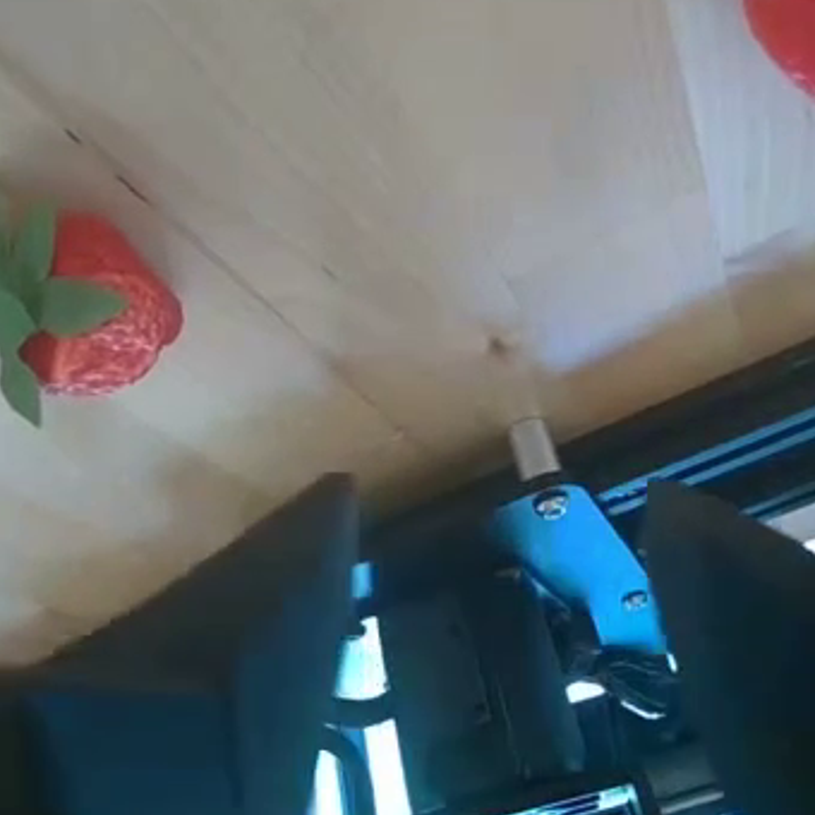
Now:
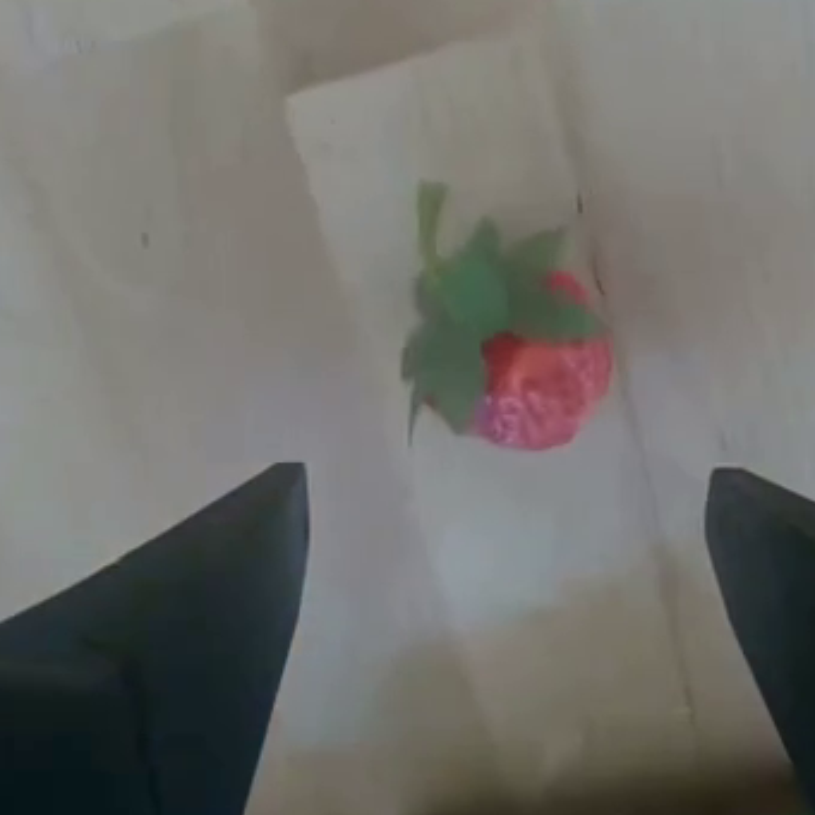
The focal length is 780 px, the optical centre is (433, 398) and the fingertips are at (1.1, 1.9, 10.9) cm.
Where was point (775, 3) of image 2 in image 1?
out of view
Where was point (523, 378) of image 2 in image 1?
[68, 371]
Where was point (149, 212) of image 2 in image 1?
out of view
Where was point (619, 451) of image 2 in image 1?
[243, 306]
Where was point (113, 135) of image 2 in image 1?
out of view
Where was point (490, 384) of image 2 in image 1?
[43, 383]
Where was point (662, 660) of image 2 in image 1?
[365, 414]
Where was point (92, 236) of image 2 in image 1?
out of view
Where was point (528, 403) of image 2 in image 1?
[89, 381]
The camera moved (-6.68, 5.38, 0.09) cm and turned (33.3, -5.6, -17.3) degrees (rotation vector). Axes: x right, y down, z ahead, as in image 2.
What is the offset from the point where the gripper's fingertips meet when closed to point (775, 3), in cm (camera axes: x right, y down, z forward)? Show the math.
In image 1: out of view, so can't triangulate
Depth by eye ~ 12.2 cm
Right of the camera = (x - centre x) * depth / focal length = (775 - 433) * 12.2 / 780 = 5.3 cm
Down from the camera = (y - centre y) * depth / focal length = (3 - 398) * 12.2 / 780 = -6.2 cm
From the fingertips = (right, down, depth) - fingertips = (5.3, -6.2, 12.2) - (1.1, 1.9, 10.9) = (4.2, -8.1, 1.3) cm
Between the fingers? no
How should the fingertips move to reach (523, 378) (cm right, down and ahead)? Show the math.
In image 1: (68, 371)
Lens distortion: small
Without the rotation = (68, 371) rotated by (-33.3, 5.6, 17.3) degrees = (75, 739)
Disparity in x = 75 - 523 = -448 px
Pixels from centre = 75 - 433 = -358 px
Depth = (focal length * move right - pixels from centre * move ahead) / disparity = (780 * (-6.68) - (-358) * 0.09) / (-448) = (-5210.4 - (-32.22)) / (-448) = -5178.18 / (-448) = 11.6 cm
Right of the camera = (x - centre x) * depth / focal length = (523 - 433) * 11.6 / 780 = 1.3 cm
Down from the camera = (y - centre y) * depth / focal length = (378 - 398) * 11.6 / 780 = -0.3 cm
From the fingertips = (right, down, depth) - fingertips = (1.3, -0.3, 11.6) - (1.1, 1.9, 10.9) = (0.2, -2.2, 0.7) cm
Between the fingers? maybe
